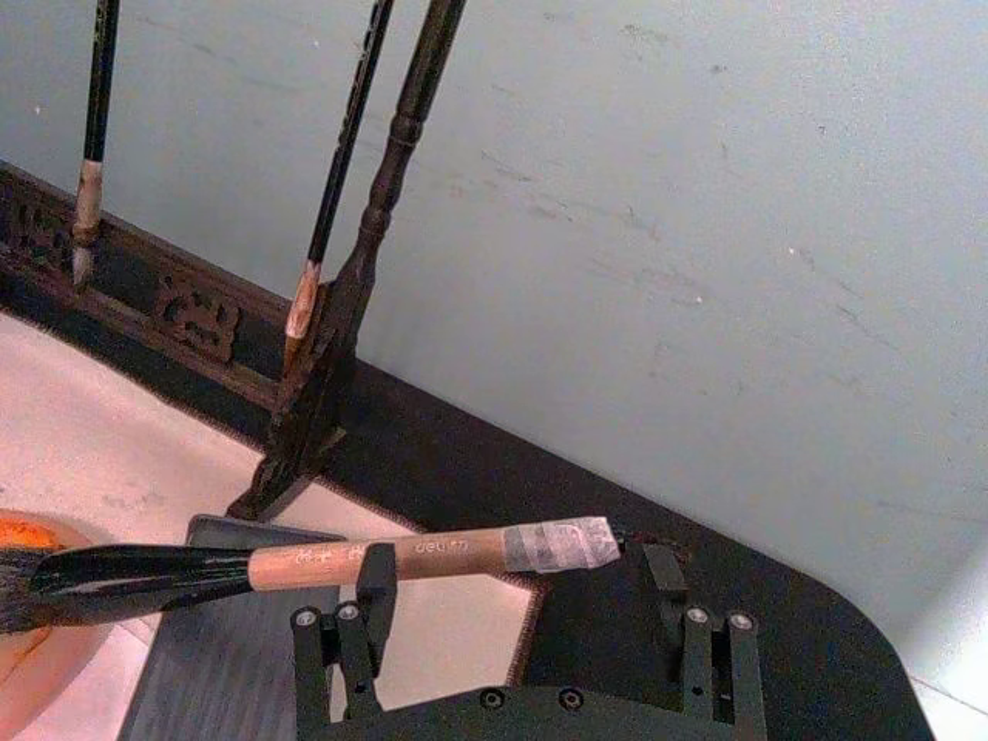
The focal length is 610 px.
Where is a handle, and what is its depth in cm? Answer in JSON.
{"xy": [564, 544], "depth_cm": 17.8}
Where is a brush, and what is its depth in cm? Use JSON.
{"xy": [98, 585], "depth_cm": 18.9}
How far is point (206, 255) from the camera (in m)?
0.508
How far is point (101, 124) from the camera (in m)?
0.277
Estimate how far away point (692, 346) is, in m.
0.426
